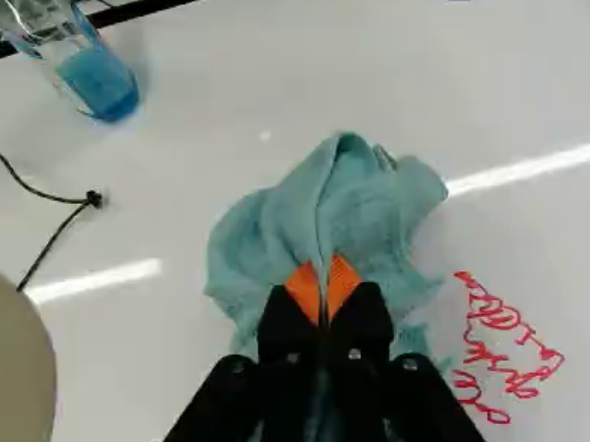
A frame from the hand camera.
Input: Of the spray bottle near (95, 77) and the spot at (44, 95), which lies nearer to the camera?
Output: the spray bottle near (95, 77)
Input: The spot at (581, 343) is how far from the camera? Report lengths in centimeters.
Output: 24.7 cm
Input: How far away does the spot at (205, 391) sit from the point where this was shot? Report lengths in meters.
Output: 0.119 m
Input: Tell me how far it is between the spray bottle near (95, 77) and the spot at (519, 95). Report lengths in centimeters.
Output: 42.0 cm
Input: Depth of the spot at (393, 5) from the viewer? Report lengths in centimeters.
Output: 41.8 cm
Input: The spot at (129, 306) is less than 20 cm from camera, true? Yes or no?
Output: no
